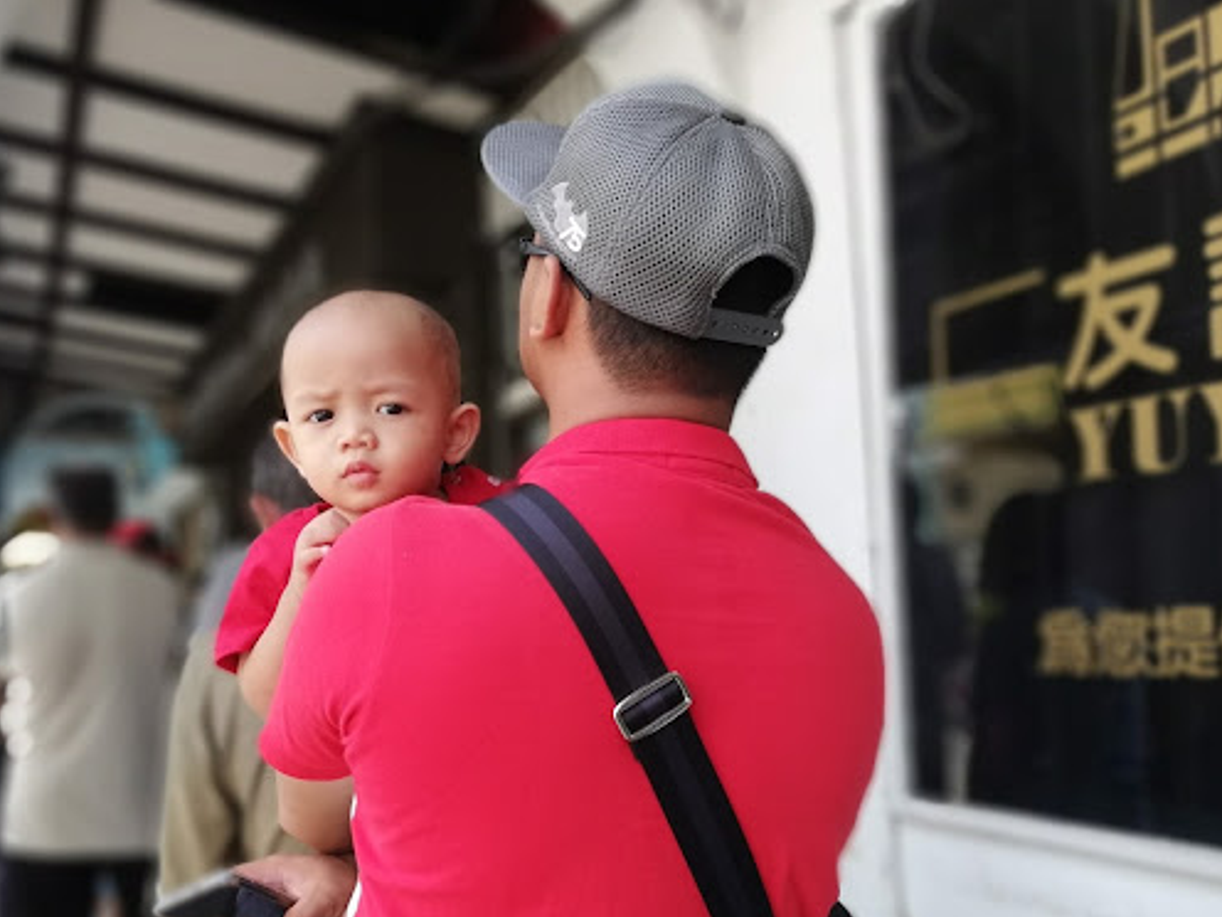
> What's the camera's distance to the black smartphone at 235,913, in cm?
approximately 101.5cm
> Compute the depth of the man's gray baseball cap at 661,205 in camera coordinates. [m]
approximately 0.896m
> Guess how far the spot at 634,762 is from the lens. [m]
approximately 0.860m
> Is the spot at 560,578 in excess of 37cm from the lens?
yes
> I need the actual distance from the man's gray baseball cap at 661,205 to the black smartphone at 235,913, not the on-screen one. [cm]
approximately 56.4cm
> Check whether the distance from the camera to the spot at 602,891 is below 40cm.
no
